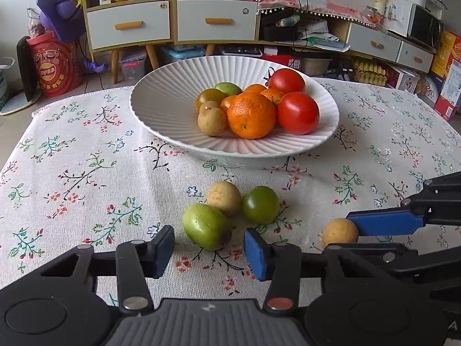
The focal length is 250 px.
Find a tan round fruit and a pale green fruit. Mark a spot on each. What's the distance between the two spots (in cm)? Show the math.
Tan round fruit: at (224, 198), depth ~ 16.2 cm
Pale green fruit: at (207, 226), depth ~ 14.5 cm
Offset in the image plane ~ 1.9 cm
Depth offset = 16.2 - 14.5 = 1.7 cm
Straight-line distance = sqrt(offset in the image plane**2 + depth offset**2) = sqrt(1.9**2 + 1.7**2) = 2.5 cm
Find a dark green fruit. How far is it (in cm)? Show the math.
Position in the image: (260, 204)
Edges: (246, 218), (276, 193)
Apparent size = sqrt((276 - 246)**2 + (218 - 193)**2) = 39 px
Real size ~ 2.6 cm
Depth = focal length * real size / apparent size = 250 * 2.6 / 39 = 16.7 cm
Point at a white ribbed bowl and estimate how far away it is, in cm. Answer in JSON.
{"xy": [167, 108], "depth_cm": 23.1}
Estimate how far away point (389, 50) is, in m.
1.038
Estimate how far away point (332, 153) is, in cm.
22.1
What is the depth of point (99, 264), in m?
0.087
